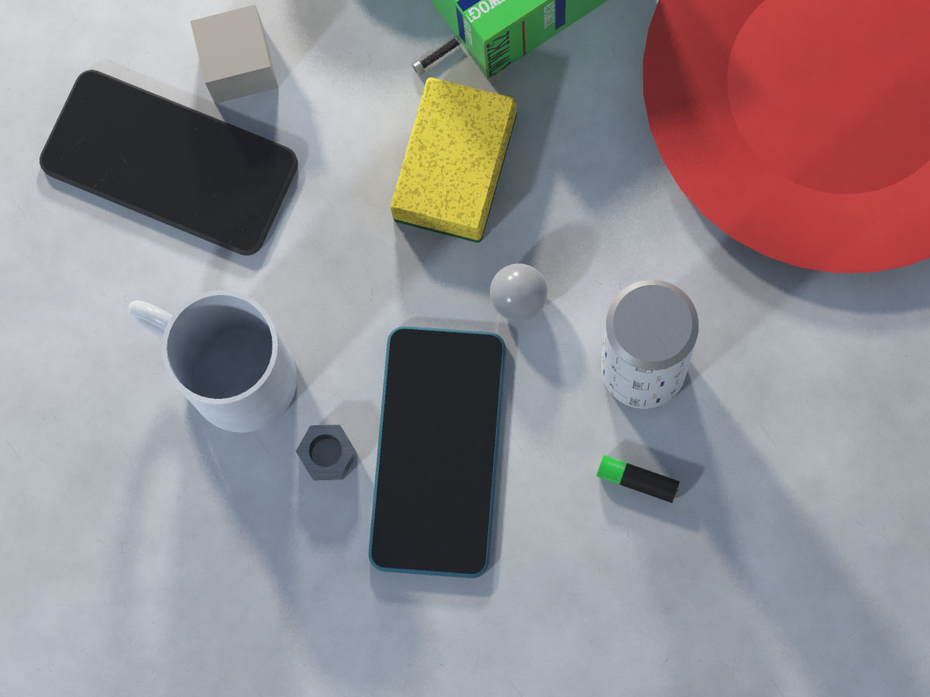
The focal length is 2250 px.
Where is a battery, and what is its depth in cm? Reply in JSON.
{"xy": [638, 478], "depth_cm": 138.5}
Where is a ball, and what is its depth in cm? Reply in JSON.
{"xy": [518, 292], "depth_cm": 138.9}
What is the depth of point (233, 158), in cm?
144.3
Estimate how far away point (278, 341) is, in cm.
133.0
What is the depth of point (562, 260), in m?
1.429
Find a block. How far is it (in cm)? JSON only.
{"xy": [234, 54], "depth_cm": 142.1}
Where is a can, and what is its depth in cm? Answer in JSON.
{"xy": [648, 343], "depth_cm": 128.0}
